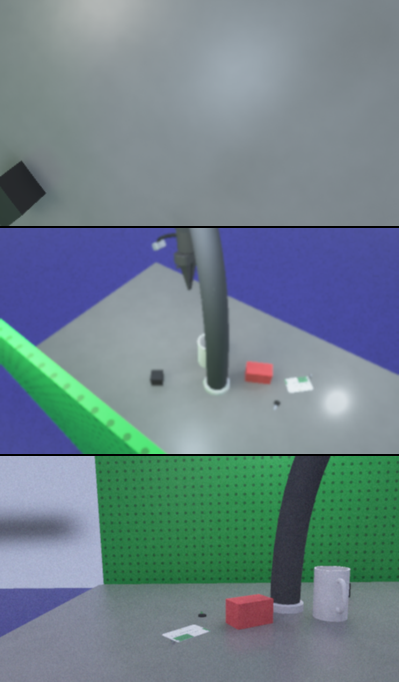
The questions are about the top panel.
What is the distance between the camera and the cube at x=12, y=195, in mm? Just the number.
396
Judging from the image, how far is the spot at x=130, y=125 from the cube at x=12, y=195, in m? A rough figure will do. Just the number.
0.14
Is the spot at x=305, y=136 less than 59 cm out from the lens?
Yes
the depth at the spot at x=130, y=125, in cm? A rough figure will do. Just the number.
37
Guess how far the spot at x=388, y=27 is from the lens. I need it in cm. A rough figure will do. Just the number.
27
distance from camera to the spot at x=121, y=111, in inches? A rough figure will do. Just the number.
14
